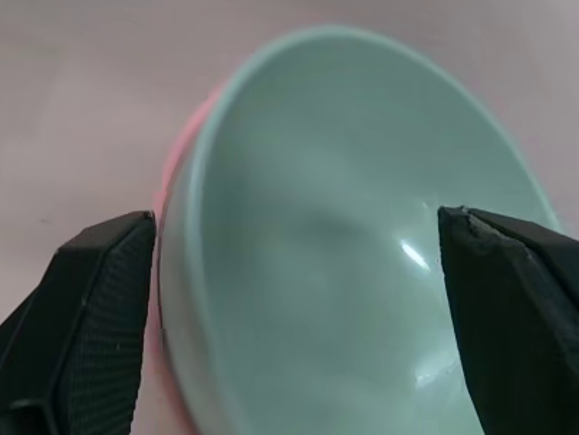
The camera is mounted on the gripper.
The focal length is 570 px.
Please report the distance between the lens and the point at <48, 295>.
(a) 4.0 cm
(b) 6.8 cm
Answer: b
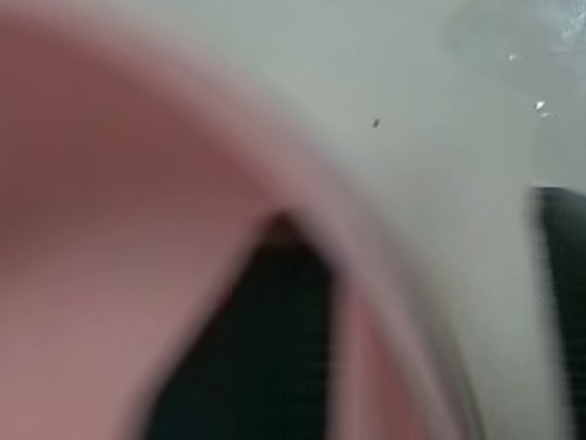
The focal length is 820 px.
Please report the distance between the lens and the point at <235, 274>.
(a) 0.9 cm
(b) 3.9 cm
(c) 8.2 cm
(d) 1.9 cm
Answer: c
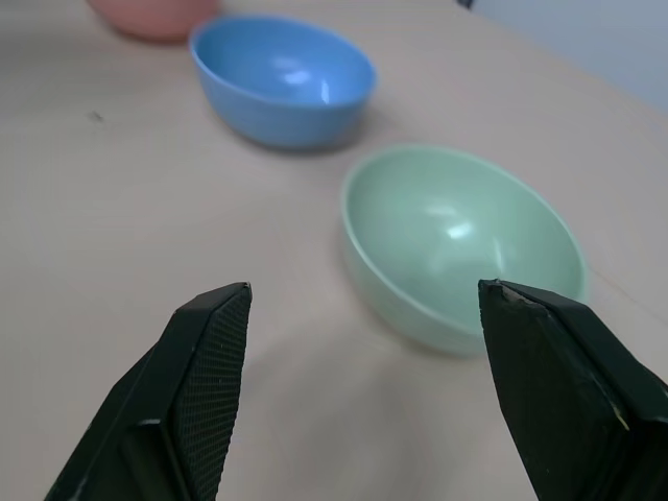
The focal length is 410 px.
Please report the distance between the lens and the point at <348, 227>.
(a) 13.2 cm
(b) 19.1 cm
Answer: b
